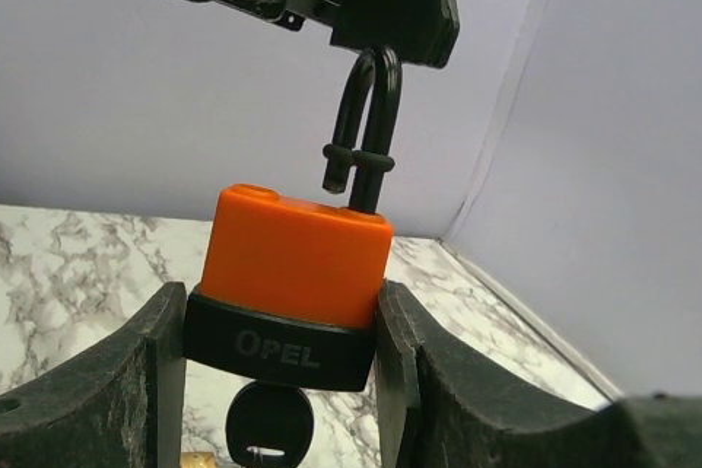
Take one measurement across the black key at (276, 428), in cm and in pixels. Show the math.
Actual span: about 2.1 cm
Opposite edges: (227, 422), (312, 434)
Span in pixels = sqrt((312 - 227)^2 + (434 - 422)^2) = 86 px
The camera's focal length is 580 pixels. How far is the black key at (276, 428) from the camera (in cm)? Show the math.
Depth = focal length * actual span / span in pixels = 580 * 2.1 / 86 = 14.2 cm
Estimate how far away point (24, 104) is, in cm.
66.2
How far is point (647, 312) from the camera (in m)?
0.68
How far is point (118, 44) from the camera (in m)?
0.67
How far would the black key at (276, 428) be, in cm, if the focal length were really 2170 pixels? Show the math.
Depth = focal length * actual span / span in pixels = 2170 * 2.1 / 86 = 53.0 cm
